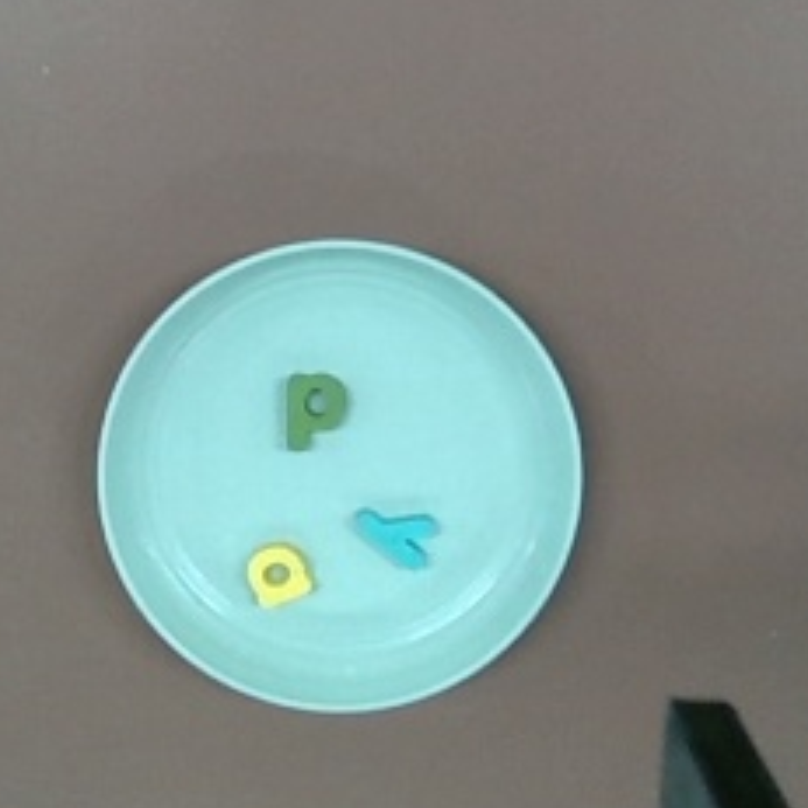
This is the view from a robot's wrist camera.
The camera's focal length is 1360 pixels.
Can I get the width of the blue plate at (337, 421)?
19.8 cm

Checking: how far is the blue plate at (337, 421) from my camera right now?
57.1 cm

